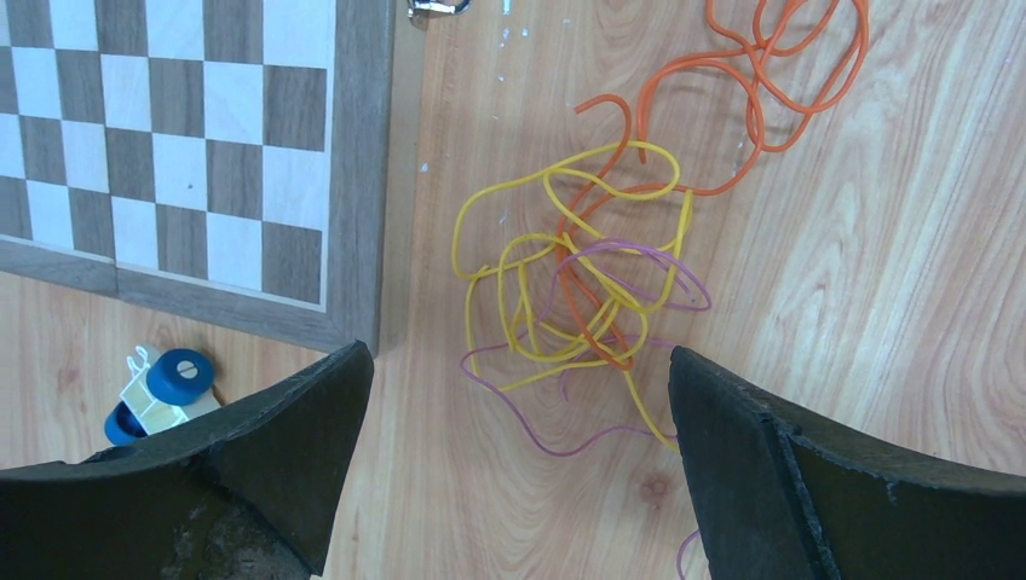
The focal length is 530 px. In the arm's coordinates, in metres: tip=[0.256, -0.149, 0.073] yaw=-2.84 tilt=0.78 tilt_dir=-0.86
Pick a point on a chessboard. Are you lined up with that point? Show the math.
Chessboard: at (182, 145)
Where the gripper would land if lowered vertically: (575, 311)
Error right in the image ~ -0.167 m
Error up in the image ~ 0.065 m
Image right, in the arm's axes = (cos(yaw), sin(yaw)) = (cos(-2.84), sin(-2.84)) = (-0.955, -0.297)
Image up, in the arm's axes = (-sin(yaw), cos(yaw)) = (0.297, -0.955)
Move = error right * image right + error up * image up = -0.167 * (-0.955, -0.297) + 0.065 * (0.297, -0.955) = (0.179, -0.012) m
New position = tip + move = (0.256, -0.149) + (0.179, -0.012) = (0.435, -0.161) m
Distance to move = sqrt(0.179**2 + (-0.012)**2) = 0.179 m
Lined up (within 0.02 m)? 0.179 >= 0.02, so no
